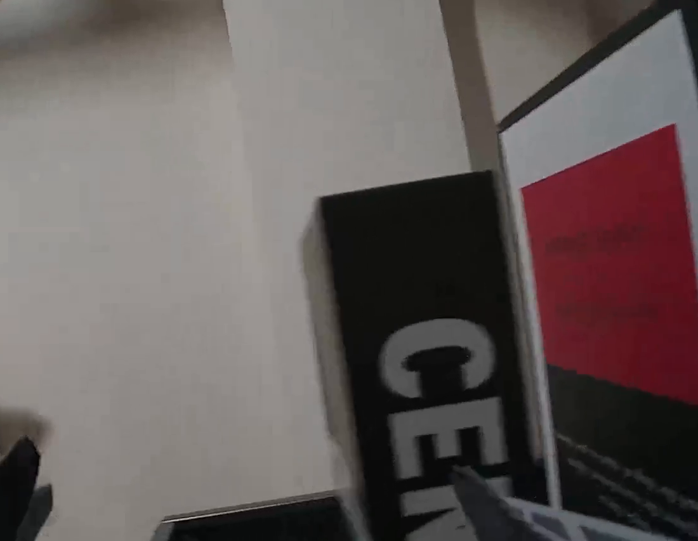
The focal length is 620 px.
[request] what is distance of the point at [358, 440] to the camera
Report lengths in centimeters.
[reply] 15.8 cm
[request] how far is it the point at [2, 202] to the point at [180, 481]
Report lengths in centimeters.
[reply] 88.7 cm
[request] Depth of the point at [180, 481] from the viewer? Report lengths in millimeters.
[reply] 1546 mm
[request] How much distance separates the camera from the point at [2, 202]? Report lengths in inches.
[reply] 60.1 in
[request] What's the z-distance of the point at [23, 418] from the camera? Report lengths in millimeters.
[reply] 1507 mm
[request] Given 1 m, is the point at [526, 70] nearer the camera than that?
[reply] no
